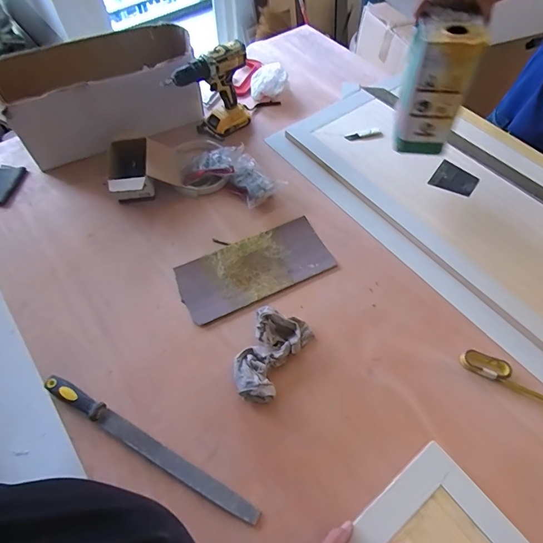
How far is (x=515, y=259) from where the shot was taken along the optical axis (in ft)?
3.02

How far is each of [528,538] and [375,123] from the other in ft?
2.96

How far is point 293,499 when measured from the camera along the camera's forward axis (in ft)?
1.88

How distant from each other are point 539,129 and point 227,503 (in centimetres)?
116.9

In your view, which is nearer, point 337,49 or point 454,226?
point 454,226

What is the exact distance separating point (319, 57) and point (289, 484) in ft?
4.06

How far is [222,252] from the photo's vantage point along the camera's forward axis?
800 mm

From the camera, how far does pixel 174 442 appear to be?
0.61 m

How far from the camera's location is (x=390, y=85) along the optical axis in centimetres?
109.7

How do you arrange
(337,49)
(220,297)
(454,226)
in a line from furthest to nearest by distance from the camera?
(337,49) > (454,226) > (220,297)

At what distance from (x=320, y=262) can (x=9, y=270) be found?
673 mm

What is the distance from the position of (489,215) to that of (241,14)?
2023 millimetres

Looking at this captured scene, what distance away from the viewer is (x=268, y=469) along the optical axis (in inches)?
23.54

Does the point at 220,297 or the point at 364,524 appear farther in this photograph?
the point at 220,297

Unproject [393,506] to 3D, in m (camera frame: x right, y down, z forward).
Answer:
(0.185, 0.355, 0.560)

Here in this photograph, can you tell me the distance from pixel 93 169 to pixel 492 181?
37.82 inches

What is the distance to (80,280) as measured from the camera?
781 millimetres

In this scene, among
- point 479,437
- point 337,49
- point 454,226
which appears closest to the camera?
point 479,437

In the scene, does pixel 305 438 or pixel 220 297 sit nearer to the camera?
pixel 305 438

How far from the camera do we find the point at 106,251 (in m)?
0.82

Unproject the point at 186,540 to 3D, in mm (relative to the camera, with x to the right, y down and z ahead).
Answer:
(-84, 265, 366)

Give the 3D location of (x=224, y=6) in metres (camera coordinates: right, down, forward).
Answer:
(-0.274, -1.540, 2.158)

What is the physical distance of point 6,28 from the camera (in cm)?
181.8
